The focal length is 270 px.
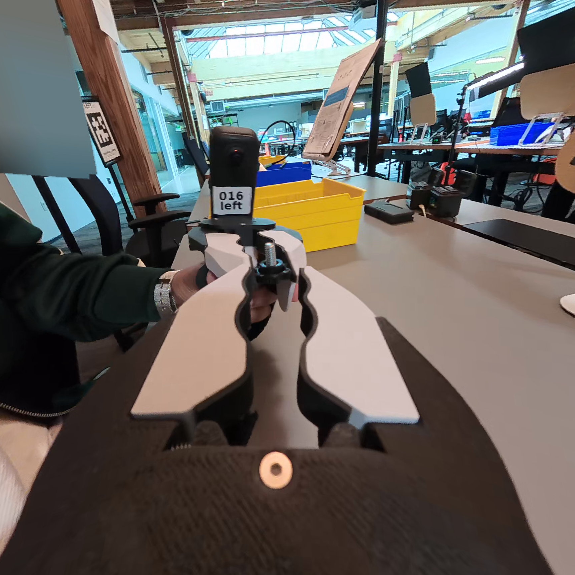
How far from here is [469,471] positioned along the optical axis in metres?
0.057

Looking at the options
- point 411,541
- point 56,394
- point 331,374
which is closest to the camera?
point 411,541

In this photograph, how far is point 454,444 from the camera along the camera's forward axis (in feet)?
0.200

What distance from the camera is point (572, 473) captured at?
177 mm

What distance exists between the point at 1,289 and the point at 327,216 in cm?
45.9

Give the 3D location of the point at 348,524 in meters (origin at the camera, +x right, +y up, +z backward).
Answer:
(0.010, -0.039, -0.045)

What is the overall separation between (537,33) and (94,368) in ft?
9.013

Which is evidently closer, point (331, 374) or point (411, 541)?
point (411, 541)

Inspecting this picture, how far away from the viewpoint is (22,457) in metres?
0.226

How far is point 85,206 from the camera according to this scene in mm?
4067

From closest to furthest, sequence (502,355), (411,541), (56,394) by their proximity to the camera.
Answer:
(411,541) < (502,355) < (56,394)

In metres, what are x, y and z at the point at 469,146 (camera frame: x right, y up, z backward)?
(1.304, 1.028, -1.989)

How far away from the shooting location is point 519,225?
0.546 m

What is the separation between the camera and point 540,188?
10.881 ft

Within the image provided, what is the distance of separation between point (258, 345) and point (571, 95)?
81.70 inches

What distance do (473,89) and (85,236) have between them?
447.3 cm

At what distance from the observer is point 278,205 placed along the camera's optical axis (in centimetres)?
45.4

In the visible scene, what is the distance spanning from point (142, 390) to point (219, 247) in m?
0.128

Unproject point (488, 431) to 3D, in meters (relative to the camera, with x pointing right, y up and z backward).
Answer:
(0.145, -0.104, -0.203)

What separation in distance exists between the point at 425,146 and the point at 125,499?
2.781 m

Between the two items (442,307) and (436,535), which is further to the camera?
(442,307)

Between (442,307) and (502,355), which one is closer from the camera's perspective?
(502,355)

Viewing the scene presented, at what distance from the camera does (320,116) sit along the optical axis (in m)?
1.291
